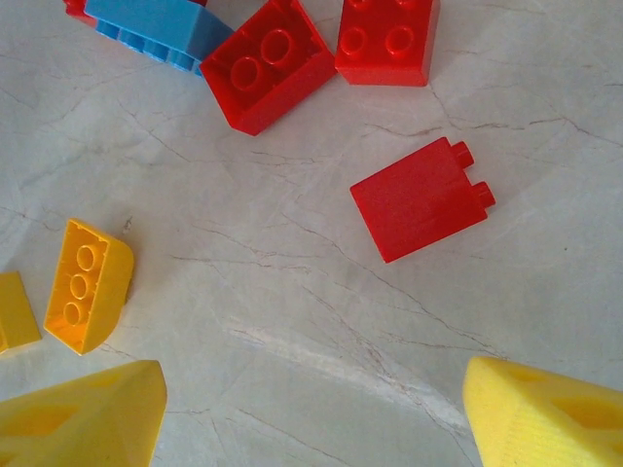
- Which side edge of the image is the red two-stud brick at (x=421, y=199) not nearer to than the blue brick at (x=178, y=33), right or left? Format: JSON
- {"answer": "left"}
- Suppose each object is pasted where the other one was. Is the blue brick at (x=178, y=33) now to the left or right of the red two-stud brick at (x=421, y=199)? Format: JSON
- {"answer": "right"}
